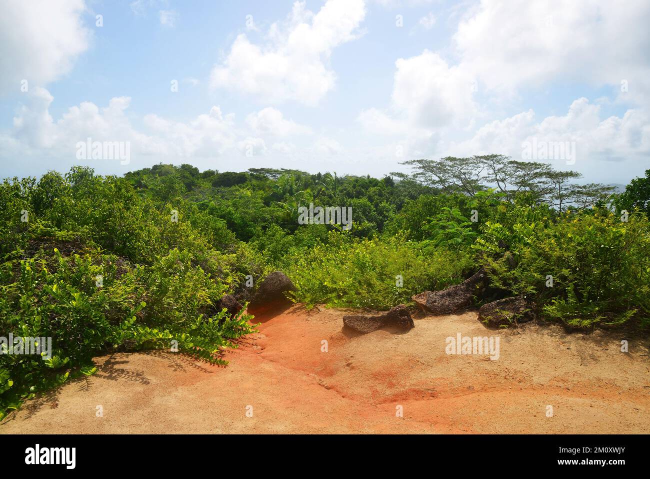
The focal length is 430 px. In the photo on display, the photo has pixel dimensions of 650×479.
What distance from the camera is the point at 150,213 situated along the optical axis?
9312mm

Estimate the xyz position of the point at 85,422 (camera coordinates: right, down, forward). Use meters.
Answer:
(-2.01, 1.53, 3.59)

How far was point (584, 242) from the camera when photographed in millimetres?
6383

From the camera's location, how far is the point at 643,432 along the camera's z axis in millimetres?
3609

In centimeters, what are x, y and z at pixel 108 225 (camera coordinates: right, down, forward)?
(-386, -24, 764)

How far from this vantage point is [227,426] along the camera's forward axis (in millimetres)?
3695

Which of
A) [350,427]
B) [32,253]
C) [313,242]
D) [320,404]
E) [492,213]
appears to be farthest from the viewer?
[313,242]

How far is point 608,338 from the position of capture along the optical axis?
5.60m

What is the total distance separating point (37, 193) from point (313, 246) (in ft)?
38.3

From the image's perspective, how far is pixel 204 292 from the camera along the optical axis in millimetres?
6695

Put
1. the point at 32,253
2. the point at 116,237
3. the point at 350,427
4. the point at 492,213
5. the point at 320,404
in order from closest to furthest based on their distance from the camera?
1. the point at 350,427
2. the point at 320,404
3. the point at 32,253
4. the point at 116,237
5. the point at 492,213

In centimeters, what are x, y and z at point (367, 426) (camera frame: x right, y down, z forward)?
(39, 170, 391)

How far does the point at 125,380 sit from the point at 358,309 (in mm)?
4952

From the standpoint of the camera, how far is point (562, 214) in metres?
8.07

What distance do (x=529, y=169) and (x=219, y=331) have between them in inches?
1239

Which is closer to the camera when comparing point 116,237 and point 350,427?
point 350,427

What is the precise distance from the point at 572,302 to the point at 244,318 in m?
4.92

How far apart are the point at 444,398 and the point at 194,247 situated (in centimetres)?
635

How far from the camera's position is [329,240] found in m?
14.6

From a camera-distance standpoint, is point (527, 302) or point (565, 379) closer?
point (565, 379)

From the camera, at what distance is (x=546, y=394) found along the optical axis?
450 cm

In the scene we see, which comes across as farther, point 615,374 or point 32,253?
point 32,253
